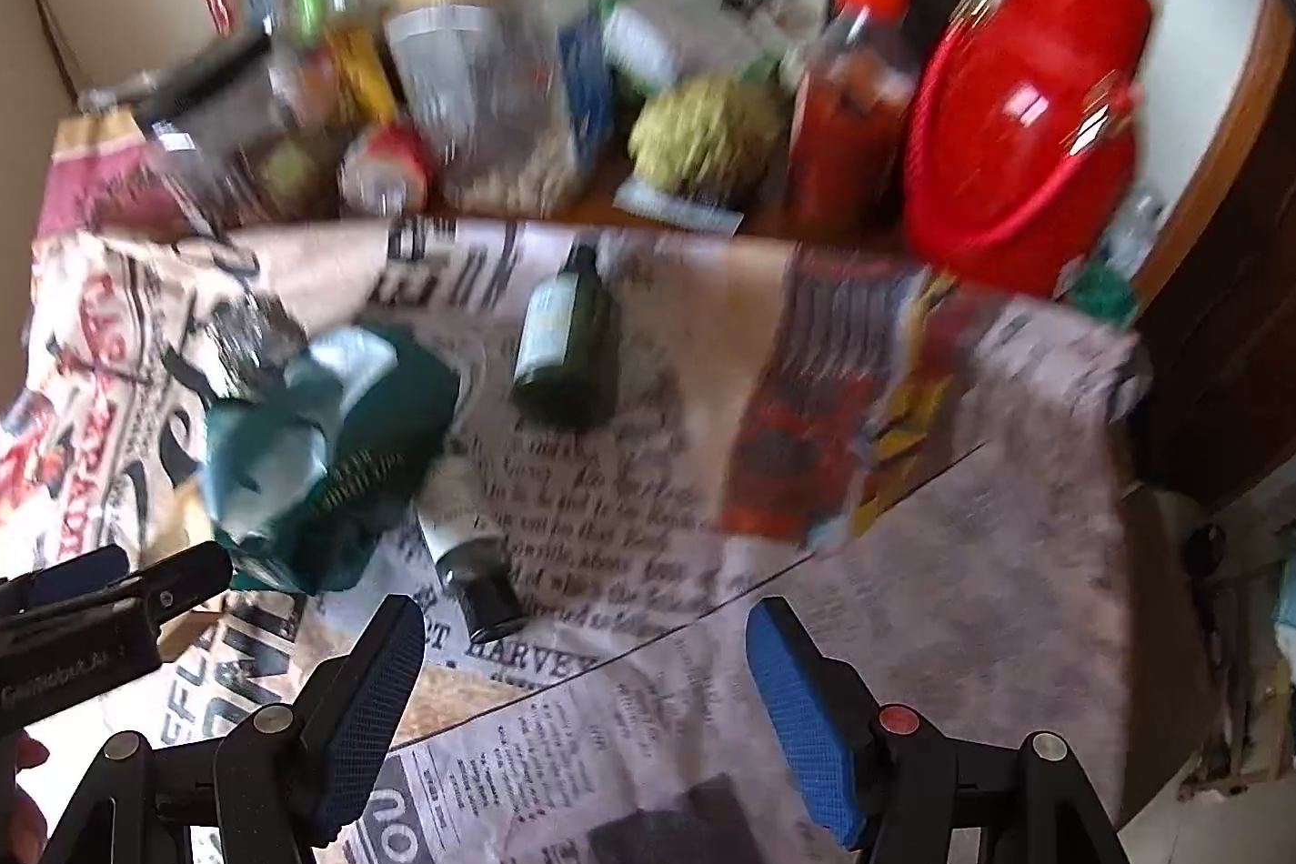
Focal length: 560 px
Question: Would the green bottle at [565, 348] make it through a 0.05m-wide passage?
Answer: yes

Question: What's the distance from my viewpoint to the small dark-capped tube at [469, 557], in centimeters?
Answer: roughly 18.8cm

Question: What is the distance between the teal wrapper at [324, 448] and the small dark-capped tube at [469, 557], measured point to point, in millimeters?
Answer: roughly 63mm

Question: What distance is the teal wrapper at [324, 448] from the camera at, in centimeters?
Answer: roughly 17.8cm

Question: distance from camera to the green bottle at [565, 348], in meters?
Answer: roughly 0.199m

